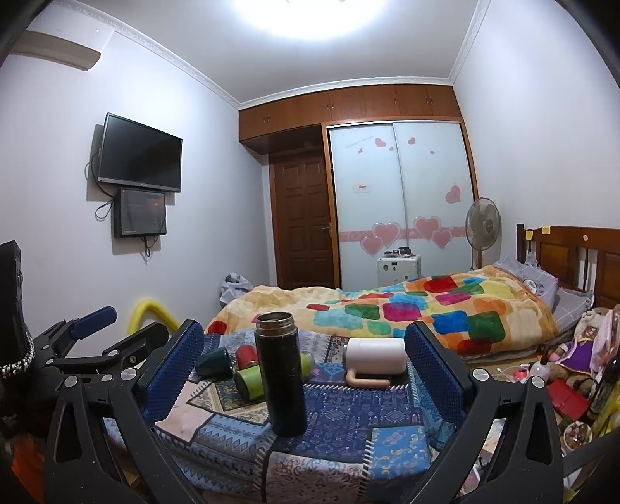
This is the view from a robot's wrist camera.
> What depth does the camera see the dark green cup located at (214, 361) at, in millimeters?
498 millimeters
> Camera distance of point (336, 203), in millimeters?
2355 millimeters
> Can you tell how far point (481, 309) is from the camera, in millimeters?
766 millimeters
> If you measured straight from the cloth-covered table located at (348, 456) to point (142, 175) with a ruler, what would you get, in millimeters?
1639 millimeters
> Do you think the white mug located at (375, 355) or the colourful quilt located at (427, 306) is closer to the camera?
the white mug
> Depth-wise, which is further back, point (442, 227) or the cloth-covered table located at (348, 456)?
point (442, 227)
> Distance of point (142, 175) from the lens, in millimeters?
1197 millimeters
